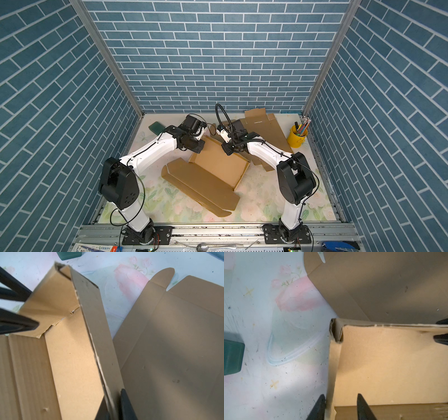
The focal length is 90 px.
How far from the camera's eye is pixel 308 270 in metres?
0.236

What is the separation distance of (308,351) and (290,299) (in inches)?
4.96

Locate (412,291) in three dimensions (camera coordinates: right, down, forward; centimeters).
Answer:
(17.5, -9.5, 21.5)

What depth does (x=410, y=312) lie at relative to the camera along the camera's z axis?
0.212 metres

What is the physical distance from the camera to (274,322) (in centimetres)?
23.8

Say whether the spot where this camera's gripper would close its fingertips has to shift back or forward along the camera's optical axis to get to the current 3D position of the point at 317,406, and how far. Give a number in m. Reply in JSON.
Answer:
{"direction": "back", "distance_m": 0.017}

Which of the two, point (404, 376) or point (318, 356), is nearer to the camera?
point (404, 376)

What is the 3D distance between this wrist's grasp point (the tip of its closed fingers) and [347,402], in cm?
11.3

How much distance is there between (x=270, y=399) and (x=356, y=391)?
20.9 cm

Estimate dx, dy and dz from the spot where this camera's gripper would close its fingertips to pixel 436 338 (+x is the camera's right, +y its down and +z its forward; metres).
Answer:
(0.103, -0.056, 0.006)

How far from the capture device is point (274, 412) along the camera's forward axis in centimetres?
22.1

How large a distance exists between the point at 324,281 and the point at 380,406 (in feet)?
0.942

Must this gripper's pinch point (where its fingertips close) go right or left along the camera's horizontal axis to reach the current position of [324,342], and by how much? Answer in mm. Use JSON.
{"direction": "left", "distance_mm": 30}

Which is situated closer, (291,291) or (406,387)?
(406,387)

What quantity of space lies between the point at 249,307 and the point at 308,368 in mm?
201

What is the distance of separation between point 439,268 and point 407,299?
0.313ft

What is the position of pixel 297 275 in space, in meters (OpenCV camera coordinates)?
(-0.092, -0.134, 0.243)

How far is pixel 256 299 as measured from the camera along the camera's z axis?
247 mm

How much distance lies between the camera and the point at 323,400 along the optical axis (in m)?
0.085

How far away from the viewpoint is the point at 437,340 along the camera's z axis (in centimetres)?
9.6

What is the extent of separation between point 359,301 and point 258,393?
319mm

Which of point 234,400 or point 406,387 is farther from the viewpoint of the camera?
point 234,400

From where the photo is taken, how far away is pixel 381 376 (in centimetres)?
16.1

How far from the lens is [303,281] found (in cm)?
24.0

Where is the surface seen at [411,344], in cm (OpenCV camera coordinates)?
(11.9, 1.2, 14.2)

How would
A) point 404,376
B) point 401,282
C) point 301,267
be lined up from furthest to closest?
point 301,267
point 401,282
point 404,376

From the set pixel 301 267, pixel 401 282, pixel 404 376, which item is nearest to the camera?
pixel 404 376
